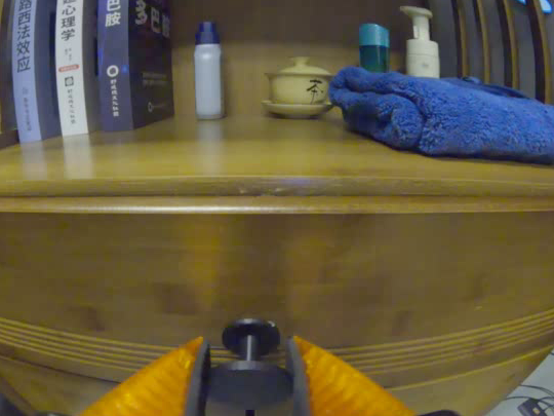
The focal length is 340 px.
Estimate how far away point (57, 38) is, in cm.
26.8
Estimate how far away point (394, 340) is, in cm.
15.4
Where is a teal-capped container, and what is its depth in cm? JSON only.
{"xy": [373, 36], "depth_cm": 33.1}
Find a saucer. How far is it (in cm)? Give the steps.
Position in the image: (291, 110)
Edges: (264, 108), (327, 110)
Size in pixels = √((327 - 264)² + (110 - 108)²) = 63 px
True size ≈ 7.1 cm
Distance from the camera = focal length · true size / size in pixels = 340 · 7.1 / 63 = 38.3 cm
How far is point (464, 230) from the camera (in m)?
0.130
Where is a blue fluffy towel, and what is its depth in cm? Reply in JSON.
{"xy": [429, 115], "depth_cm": 16.5}
